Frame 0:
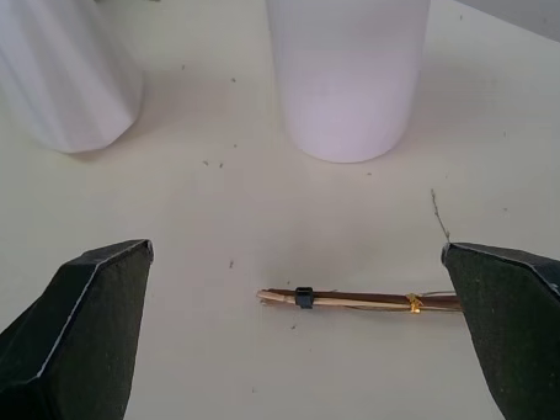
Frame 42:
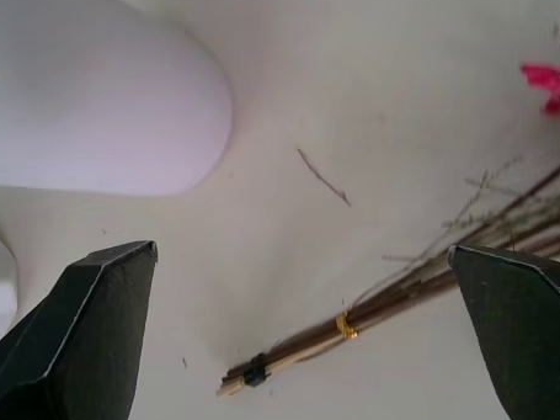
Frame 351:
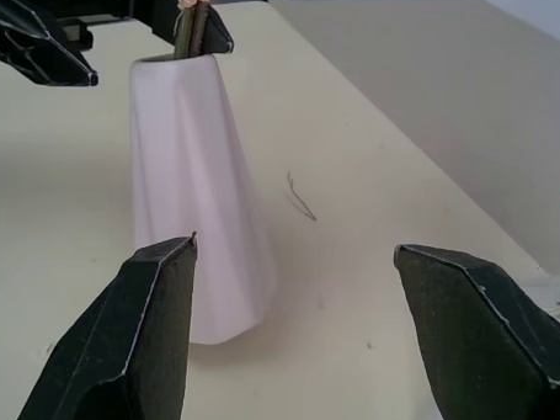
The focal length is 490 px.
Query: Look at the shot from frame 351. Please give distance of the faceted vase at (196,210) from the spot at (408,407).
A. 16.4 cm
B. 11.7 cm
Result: A. 16.4 cm
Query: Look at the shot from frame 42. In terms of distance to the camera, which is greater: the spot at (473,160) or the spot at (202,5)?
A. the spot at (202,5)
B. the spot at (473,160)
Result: A. the spot at (202,5)
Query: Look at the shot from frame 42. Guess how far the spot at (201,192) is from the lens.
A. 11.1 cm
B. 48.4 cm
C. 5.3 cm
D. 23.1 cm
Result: D. 23.1 cm
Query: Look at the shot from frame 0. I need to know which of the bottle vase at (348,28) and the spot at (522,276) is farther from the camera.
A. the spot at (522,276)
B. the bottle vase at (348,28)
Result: B. the bottle vase at (348,28)
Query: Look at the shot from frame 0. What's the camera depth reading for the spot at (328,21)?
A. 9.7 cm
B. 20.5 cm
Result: B. 20.5 cm
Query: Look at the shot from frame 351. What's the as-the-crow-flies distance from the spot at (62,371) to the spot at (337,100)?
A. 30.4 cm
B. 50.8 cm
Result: B. 50.8 cm
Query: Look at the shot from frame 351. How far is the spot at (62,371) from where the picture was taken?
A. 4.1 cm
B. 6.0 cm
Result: B. 6.0 cm
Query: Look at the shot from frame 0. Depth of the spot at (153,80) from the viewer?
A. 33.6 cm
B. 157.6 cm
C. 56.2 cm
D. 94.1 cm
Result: A. 33.6 cm
